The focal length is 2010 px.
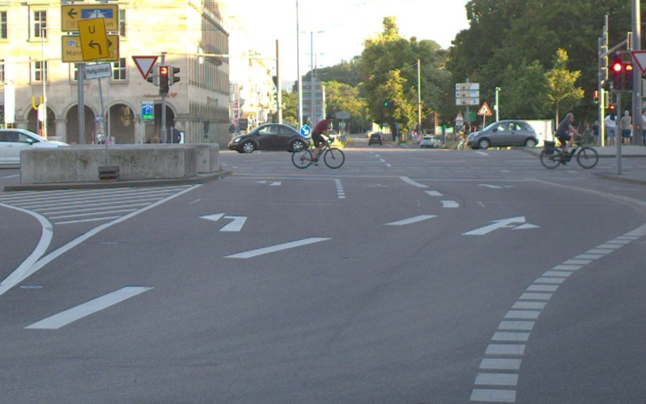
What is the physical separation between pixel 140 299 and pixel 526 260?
5.51m

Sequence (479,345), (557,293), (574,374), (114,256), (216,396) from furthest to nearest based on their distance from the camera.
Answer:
(114,256) > (557,293) > (479,345) > (574,374) > (216,396)

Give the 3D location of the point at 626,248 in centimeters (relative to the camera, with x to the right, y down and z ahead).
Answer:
(337, 51, 2236)

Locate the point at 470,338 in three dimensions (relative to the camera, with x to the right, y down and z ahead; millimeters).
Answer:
(1060, 973, 14486)

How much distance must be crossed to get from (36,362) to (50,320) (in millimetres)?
2282

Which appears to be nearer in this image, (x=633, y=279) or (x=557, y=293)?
(x=557, y=293)

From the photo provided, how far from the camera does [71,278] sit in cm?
1827

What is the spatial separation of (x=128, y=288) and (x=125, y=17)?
1310 inches

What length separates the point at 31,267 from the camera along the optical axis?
766 inches

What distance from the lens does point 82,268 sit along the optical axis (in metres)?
19.4

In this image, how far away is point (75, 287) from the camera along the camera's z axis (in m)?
17.8

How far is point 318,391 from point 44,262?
883cm

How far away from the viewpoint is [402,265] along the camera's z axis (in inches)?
793

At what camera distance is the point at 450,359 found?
13.4 meters

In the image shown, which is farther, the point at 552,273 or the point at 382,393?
the point at 552,273

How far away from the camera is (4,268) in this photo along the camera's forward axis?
63.8 ft

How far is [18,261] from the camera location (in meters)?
20.3

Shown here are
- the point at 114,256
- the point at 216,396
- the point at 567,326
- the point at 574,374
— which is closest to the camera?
the point at 216,396

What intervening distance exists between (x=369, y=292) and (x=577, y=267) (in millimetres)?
3342

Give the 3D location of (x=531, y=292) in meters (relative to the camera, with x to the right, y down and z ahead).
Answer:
(1.82, 0.78, 17.61)

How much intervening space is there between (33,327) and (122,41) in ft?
96.9

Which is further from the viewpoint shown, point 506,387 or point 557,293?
point 557,293

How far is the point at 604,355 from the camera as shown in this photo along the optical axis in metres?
13.7
